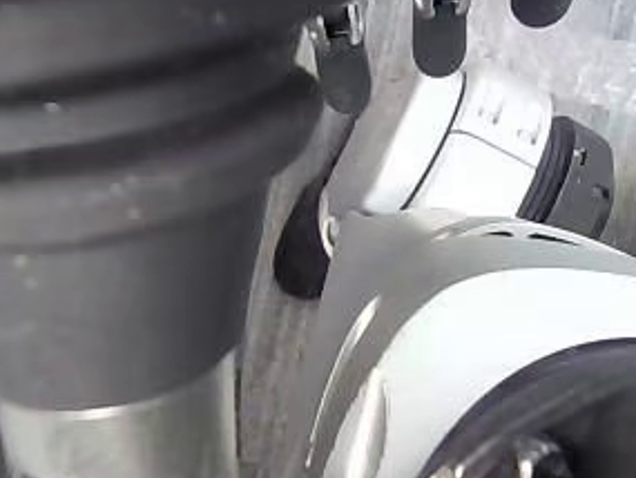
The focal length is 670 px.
[request] the depth at the spot at pixel (137, 45)? Round it. Tell me briefly.
[reply] Close to 0.05 m.
[request] the depth at the spot at pixel (170, 278)? Round it. Answer in a sentence.
[reply] I'd say 0.06 m.
[request] Find the depth of the spot at pixel (389, 412). Round it. Answer in a sentence.
[reply] It's 0.11 m away.
[request] how far is the spot at pixel (137, 45) from the spot at pixel (170, 278) in real life
Round it. Answer in a sentence.
[reply] It's about 0.02 m.
[request] Find the distance between the spot at pixel (259, 195) and the camera. Round it. Answer in a sentence.
[reply] It's roughly 0.07 m from the lens.
